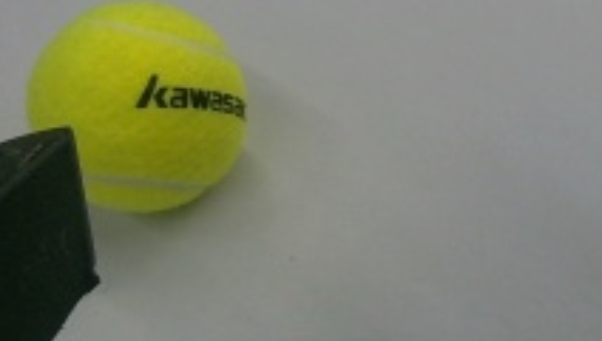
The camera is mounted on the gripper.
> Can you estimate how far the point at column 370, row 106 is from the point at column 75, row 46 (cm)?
~11.3 centimeters
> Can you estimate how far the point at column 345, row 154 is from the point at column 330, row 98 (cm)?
~3.1 centimeters
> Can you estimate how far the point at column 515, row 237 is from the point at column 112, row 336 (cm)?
~13.0 centimeters
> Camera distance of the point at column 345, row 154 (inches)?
I'd estimate 9.0 inches.
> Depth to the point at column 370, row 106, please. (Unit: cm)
Around 24.4 centimeters.
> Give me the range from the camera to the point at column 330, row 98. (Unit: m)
Its depth is about 0.248 meters.
